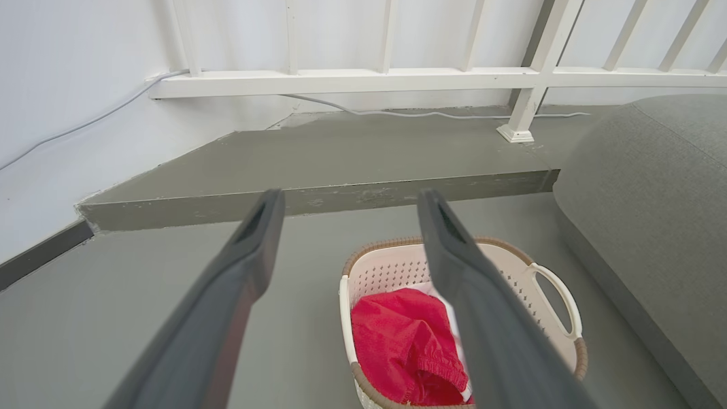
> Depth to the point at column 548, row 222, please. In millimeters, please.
777
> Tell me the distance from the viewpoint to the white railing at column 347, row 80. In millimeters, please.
681
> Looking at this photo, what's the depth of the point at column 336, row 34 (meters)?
0.857
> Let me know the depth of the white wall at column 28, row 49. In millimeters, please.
411
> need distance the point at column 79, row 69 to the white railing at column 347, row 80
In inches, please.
18.7
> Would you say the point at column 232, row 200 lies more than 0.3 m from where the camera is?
Yes.
